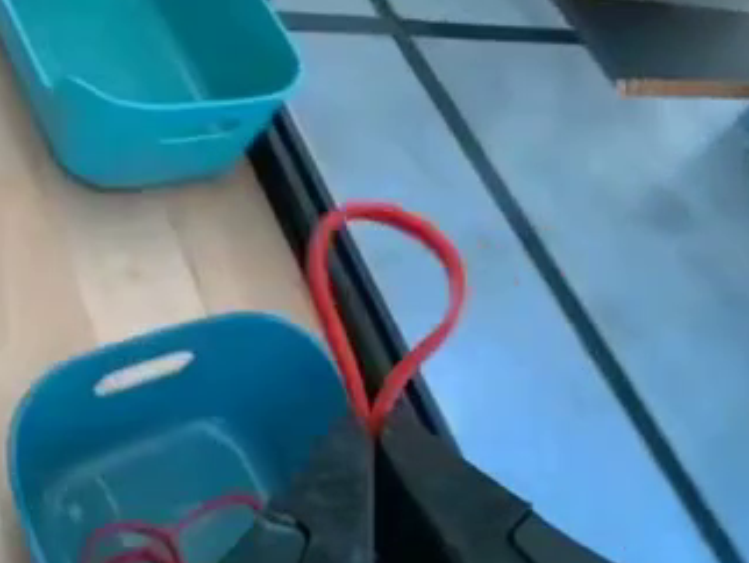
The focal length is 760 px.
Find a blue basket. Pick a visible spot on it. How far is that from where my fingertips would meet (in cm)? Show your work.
Where the fingertips would meet: pixel (360, 459), depth ≈ 10.9 cm
Blue basket: pixel (133, 17), depth ≈ 37.7 cm
Forward = object depth - fingertip depth = 37.7 - 10.9 = 26.8 cm
Right of the fingertips ≈ -8.7 cm
Down from the fingertips ≈ -17.5 cm
Total distance = √(forward² + right² + down²) = √(26.8² + (-8.7)² + (-17.5)²) = 33.2 cm
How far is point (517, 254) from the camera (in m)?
1.760
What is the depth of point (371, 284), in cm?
34.0
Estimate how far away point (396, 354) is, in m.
0.335
